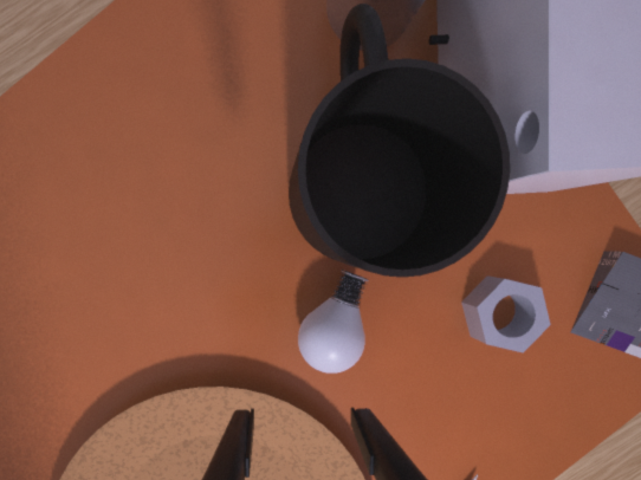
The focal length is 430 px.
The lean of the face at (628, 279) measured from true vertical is 75°.
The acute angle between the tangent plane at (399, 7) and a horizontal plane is 89°.
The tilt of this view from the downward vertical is 7°.
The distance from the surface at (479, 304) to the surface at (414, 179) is 8.1 centimeters.
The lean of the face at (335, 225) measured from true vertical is 90°.
